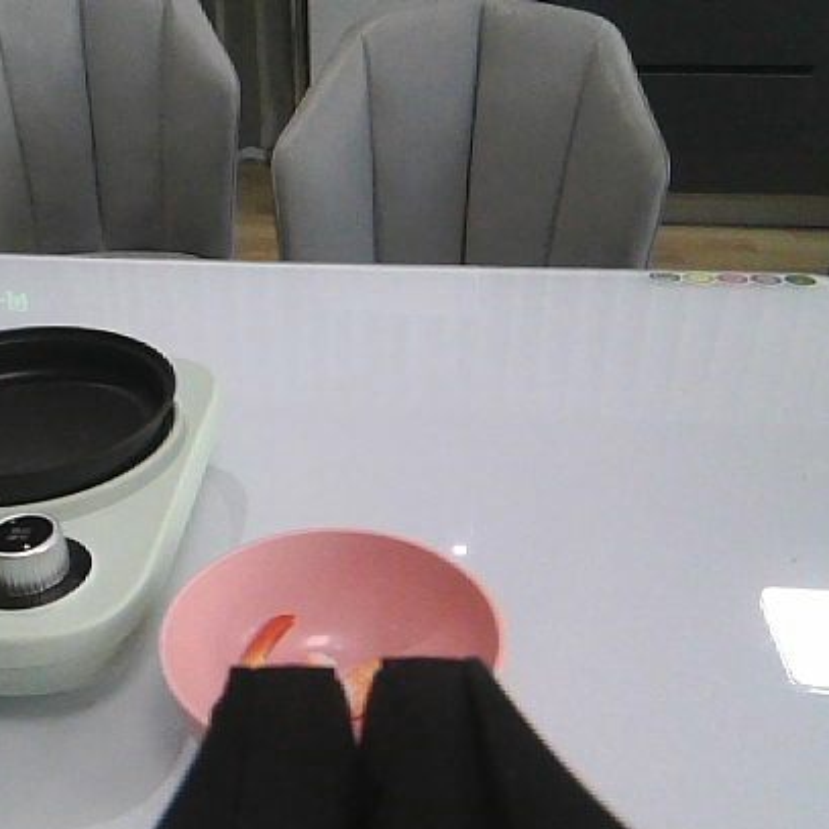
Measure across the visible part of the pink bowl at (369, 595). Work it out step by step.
Actual size ≈ 12.8 cm
Edge pixels: (162, 646), (475, 582)
Size in the image = sqrt((475 - 162)^2 + (646 - 582)^2) = 319 px
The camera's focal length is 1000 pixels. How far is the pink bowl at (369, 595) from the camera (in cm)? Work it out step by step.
Distance = focal length * actual size / size in the image = 1000 * 12.8 / 319 = 40.1 cm
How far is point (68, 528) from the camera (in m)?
0.442
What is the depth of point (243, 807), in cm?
8.8
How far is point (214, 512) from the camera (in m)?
0.554
